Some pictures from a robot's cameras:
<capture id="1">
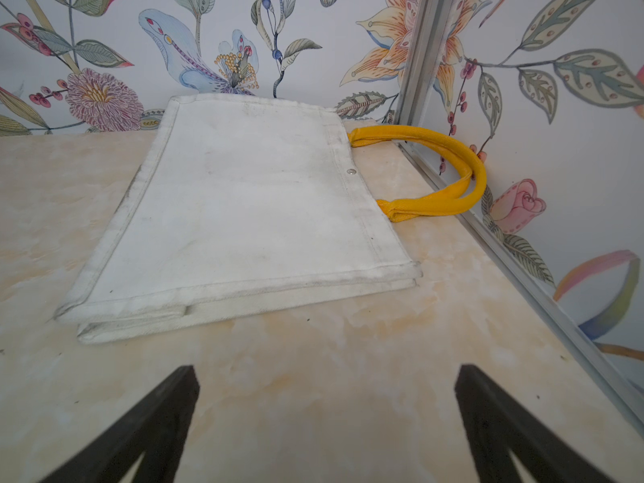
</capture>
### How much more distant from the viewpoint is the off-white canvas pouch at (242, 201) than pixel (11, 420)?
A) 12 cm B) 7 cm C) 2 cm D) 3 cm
A) 12 cm

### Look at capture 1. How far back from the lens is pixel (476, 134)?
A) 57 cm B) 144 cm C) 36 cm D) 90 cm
C) 36 cm

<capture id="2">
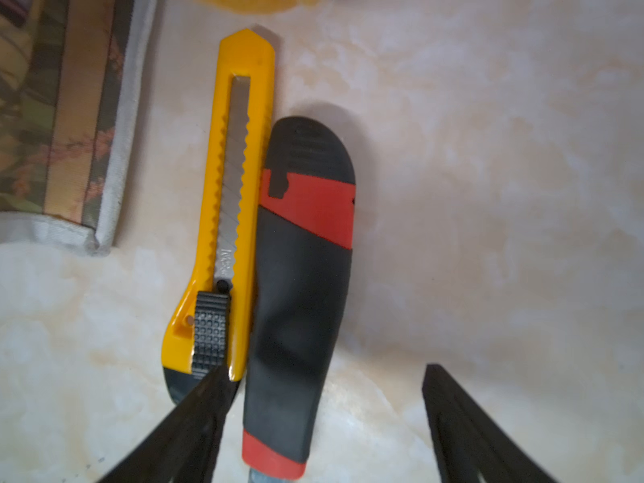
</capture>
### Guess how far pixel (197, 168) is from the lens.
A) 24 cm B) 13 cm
B) 13 cm

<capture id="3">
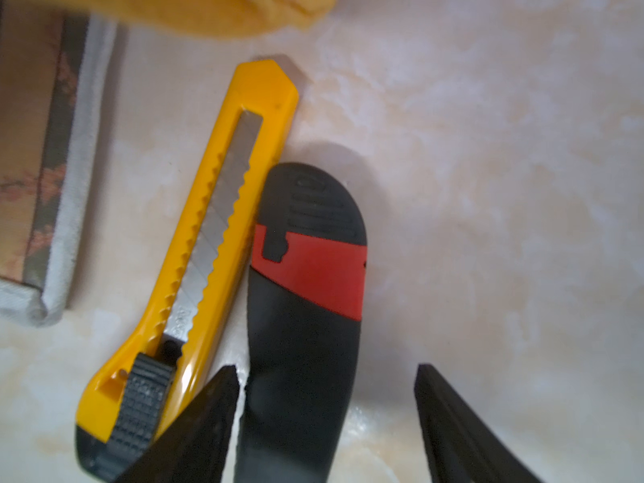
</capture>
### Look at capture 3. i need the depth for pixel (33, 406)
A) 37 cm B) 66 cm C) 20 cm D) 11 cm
D) 11 cm

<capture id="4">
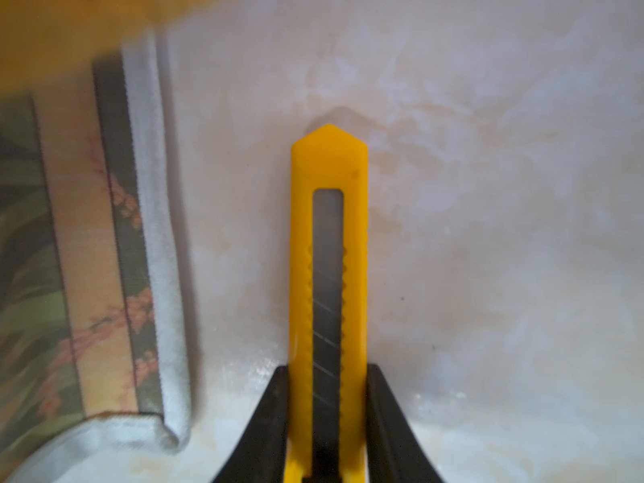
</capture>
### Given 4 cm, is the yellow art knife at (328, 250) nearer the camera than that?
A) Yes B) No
B) No

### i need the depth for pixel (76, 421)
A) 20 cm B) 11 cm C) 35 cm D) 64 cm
B) 11 cm

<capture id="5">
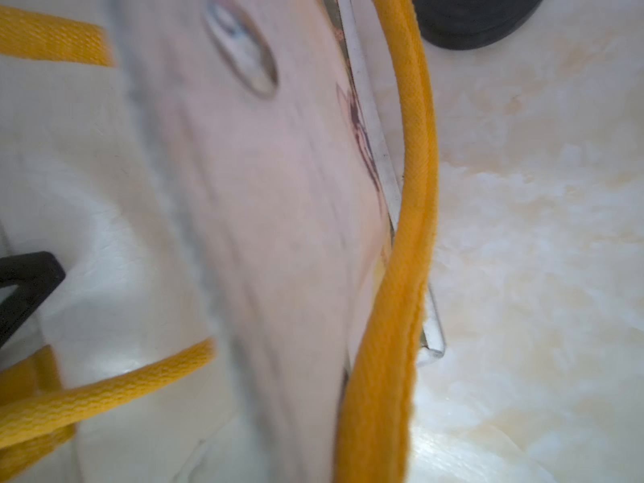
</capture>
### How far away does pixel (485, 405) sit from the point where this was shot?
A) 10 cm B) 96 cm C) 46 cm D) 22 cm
D) 22 cm

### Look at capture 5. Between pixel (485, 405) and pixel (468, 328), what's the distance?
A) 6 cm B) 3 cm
A) 6 cm

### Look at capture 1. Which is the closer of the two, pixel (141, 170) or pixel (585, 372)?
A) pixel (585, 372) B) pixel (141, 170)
A) pixel (585, 372)

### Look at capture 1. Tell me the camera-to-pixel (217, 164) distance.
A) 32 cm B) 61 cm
A) 32 cm

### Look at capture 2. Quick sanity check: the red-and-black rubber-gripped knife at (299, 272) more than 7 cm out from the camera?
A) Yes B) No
A) Yes

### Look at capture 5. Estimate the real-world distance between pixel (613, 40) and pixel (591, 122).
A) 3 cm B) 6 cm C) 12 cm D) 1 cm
B) 6 cm

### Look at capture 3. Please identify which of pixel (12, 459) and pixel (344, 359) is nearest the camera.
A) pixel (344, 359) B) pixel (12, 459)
A) pixel (344, 359)

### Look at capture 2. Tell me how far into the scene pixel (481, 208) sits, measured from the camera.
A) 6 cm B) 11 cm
B) 11 cm

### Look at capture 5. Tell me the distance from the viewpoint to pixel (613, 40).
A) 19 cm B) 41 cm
A) 19 cm

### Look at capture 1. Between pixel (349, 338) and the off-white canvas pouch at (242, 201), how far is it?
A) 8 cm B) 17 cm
B) 17 cm

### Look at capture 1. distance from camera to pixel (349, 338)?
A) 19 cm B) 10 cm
A) 19 cm

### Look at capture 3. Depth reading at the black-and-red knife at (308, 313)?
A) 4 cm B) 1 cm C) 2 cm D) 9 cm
D) 9 cm

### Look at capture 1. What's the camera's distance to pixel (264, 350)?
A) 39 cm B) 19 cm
B) 19 cm

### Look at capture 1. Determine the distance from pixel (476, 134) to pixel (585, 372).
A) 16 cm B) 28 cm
B) 28 cm

